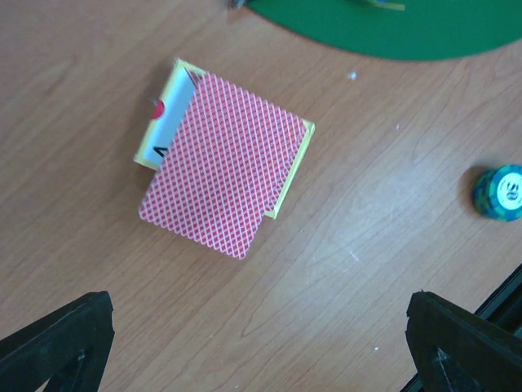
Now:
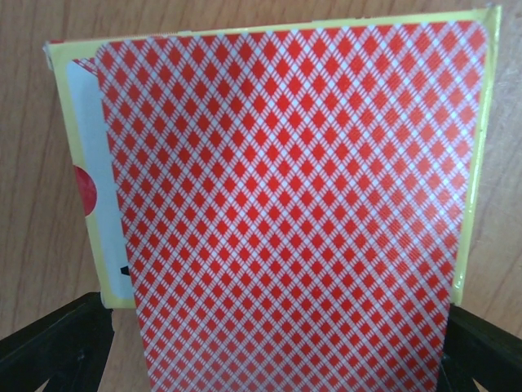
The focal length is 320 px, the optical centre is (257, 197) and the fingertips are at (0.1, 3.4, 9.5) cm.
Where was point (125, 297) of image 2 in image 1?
[147, 159]
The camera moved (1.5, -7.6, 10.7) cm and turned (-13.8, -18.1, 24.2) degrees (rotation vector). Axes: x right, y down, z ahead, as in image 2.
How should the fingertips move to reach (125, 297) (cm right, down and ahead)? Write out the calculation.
Match in image 1: (147, 159)
Lens distortion: small
With the camera's turn undone = (147, 159) rotated by (13.8, 18.1, -24.2) degrees = (226, 112)
Parallax in y = 112 - 297 = -185 px
Pixels from centre = 112 - 197 = -85 px
Depth = (focal length * move down - pixels from centre * move ahead) / parallax = (320 * (-7.6) - (-85) * 10.7) / (-185) = (-2432 - (-909.5)) / (-185) = -1522.5 / (-185) = 8.2 cm
Right of the camera = (x - centre x) * depth / focal length = (125 - 257) * 8.2 / 320 = -3.4 cm
Down from the camera = (y - centre y) * depth / focal length = (297 - 197) * 8.2 / 320 = 2.6 cm
Offset = (right, down, depth) - fingertips = (-3.4, 2.6, 8.2) - (0.1, 3.4, 9.5) = (-3.5, -0.8, -1.3) cm
Would closing now pinch that exact spot? maybe
